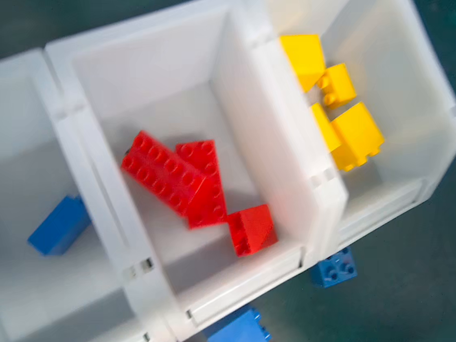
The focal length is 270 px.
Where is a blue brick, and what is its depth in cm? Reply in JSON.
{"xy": [238, 339], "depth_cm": 19.8}
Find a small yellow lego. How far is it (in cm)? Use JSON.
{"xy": [336, 85], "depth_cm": 24.7}
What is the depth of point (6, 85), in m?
0.14
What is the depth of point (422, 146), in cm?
22.0
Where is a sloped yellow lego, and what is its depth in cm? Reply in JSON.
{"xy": [355, 126], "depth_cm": 22.9}
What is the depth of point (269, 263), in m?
0.20
